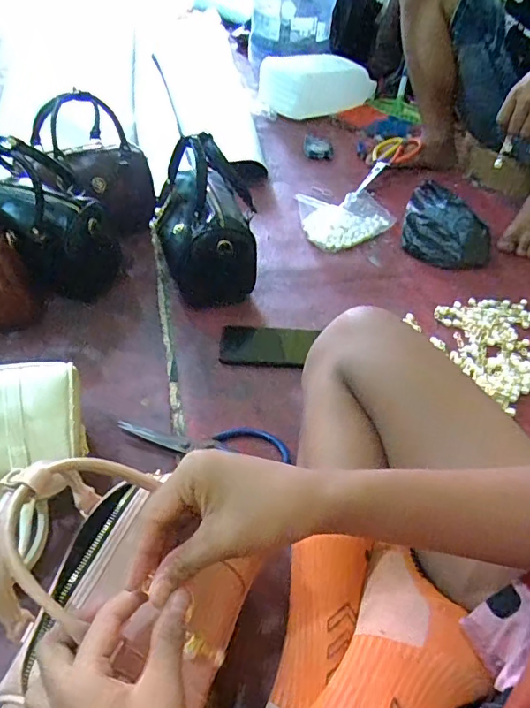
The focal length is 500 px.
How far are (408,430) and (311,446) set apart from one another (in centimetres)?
10.4

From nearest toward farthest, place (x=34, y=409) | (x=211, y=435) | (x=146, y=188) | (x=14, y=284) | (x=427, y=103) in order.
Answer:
1. (x=34, y=409)
2. (x=211, y=435)
3. (x=14, y=284)
4. (x=146, y=188)
5. (x=427, y=103)

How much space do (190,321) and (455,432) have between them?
45.5 cm

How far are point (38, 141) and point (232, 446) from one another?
0.711 meters

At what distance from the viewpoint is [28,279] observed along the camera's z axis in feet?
2.496

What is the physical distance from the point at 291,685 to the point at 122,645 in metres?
0.159

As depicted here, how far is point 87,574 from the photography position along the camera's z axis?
1.220 feet

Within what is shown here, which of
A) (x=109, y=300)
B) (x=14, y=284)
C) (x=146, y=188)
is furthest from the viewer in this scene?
(x=146, y=188)

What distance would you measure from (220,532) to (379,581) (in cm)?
20.4

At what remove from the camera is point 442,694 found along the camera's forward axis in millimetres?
371

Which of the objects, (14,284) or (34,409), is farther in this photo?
(14,284)

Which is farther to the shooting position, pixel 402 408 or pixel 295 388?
pixel 295 388

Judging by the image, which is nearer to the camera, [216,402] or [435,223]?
[216,402]

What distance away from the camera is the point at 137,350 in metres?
0.774

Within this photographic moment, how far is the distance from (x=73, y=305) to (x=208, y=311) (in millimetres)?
210

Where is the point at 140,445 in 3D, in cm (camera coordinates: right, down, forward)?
(-15.9, 11.7, 64.1)

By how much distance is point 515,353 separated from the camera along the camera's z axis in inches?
31.57

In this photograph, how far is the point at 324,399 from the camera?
20.60 inches

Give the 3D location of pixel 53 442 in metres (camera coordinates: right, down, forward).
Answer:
(-0.216, 0.091, 0.512)

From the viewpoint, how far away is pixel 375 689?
0.370m

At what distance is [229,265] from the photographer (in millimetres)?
802

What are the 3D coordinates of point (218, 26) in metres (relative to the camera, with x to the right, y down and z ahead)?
(-0.217, -1.548, 2.421)

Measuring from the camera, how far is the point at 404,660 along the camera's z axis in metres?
0.382
